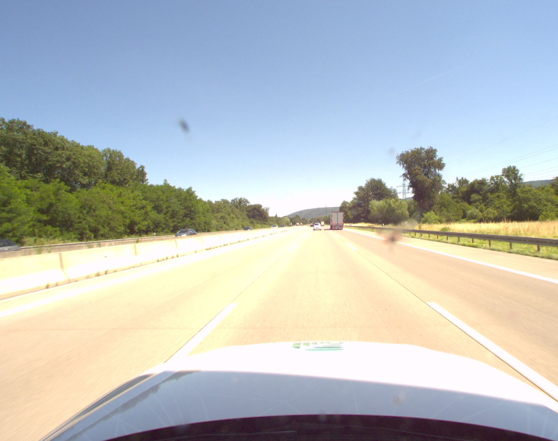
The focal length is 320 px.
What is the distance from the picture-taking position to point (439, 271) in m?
9.14

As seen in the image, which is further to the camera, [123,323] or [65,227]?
[65,227]

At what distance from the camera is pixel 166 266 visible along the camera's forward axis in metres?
12.7

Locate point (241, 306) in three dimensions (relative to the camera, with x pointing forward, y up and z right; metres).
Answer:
(6.04, -1.56, -0.66)

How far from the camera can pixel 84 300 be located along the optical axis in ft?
23.4

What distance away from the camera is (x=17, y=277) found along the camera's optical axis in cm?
817

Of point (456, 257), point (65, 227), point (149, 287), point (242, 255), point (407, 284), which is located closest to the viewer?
point (407, 284)

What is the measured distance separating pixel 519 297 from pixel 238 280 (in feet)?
21.2

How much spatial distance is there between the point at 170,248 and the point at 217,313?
1096cm

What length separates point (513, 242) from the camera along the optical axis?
48.5ft

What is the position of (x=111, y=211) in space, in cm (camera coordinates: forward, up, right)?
(4851, 129, -2334)

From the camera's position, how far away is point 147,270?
1131cm

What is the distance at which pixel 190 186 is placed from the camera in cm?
7543

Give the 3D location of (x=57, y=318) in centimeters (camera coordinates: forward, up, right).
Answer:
(582, -161, -364)

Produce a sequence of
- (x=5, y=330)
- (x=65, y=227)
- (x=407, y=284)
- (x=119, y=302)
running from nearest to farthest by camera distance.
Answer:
(x=5, y=330) < (x=119, y=302) < (x=407, y=284) < (x=65, y=227)

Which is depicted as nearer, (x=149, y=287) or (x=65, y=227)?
(x=149, y=287)

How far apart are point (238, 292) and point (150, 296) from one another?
6.03 ft

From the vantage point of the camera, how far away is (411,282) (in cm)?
758

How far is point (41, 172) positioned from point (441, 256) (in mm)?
97146

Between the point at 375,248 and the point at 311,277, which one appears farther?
the point at 375,248

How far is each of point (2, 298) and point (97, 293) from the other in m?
1.84

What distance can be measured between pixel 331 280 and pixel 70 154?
93.5 m

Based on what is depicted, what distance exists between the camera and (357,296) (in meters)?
6.48
